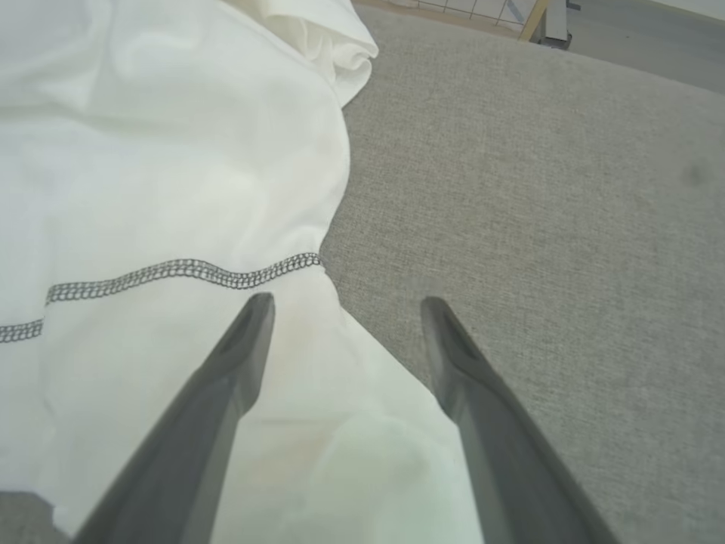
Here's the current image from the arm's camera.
[request] Looking at this photo, is pixel (644, 468) farther from the camera than pixel (567, 165)? Write 1 for yes and 0 for no.
[reply] 0
[request] As seen in the photo, which lies farther from the camera: pixel (479, 107) or pixel (485, 454)? Reply in plain English.
[reply] Looks like pixel (479, 107).
[request] In this picture, how far from the camera is pixel (675, 183) (cm)? Reply in plain English.
[reply] It's roughly 23.8 cm from the lens.
[request] Pixel (699, 489) and pixel (623, 126): which is further from the camera? Reply in plain English.
[reply] Pixel (623, 126) sits farther back.
